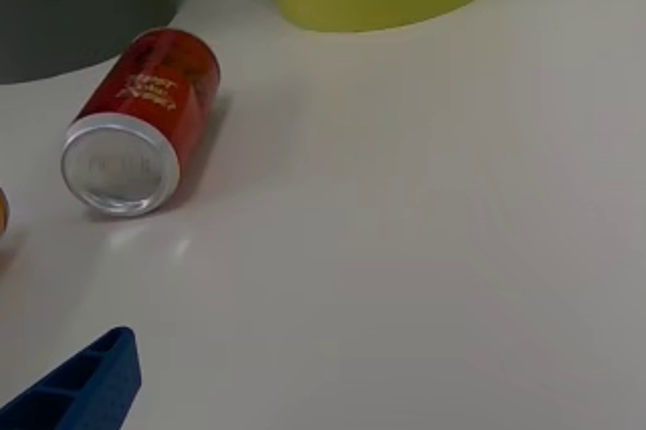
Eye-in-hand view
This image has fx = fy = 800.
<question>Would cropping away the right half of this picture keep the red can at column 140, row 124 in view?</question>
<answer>yes</answer>
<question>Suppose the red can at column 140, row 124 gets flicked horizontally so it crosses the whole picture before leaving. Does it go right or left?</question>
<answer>right</answer>
